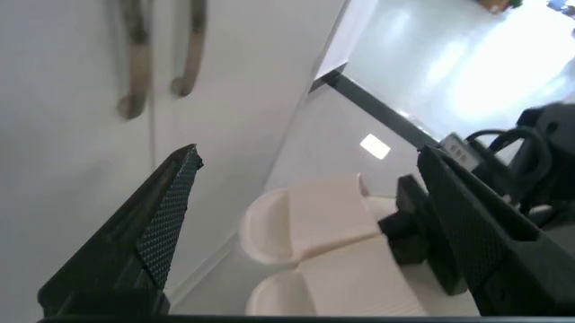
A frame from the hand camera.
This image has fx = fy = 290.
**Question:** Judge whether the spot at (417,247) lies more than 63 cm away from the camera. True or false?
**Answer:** False

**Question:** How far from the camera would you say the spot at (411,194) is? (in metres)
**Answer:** Roughly 0.283 m from the viewpoint.

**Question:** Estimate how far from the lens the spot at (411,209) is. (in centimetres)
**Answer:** That's 28.1 cm.

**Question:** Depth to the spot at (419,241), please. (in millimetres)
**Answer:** 277 mm.

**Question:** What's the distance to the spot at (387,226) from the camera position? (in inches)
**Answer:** 11.6 in, roughly.

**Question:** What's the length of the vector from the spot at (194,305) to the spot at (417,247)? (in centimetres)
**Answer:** Looks like 46.2 cm.

